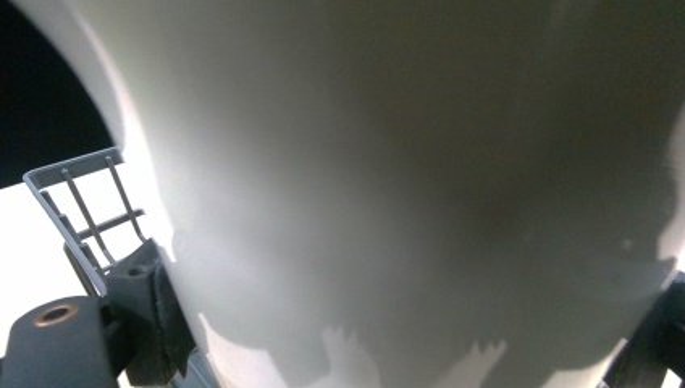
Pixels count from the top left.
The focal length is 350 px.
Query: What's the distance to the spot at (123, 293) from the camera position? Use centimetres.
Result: 6.4
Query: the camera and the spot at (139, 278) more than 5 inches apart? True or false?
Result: false
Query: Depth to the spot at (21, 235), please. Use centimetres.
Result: 30.1
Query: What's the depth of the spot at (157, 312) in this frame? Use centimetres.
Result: 6.6
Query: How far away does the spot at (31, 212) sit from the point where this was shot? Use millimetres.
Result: 329
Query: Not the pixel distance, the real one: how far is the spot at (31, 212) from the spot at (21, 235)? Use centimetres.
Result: 3.7
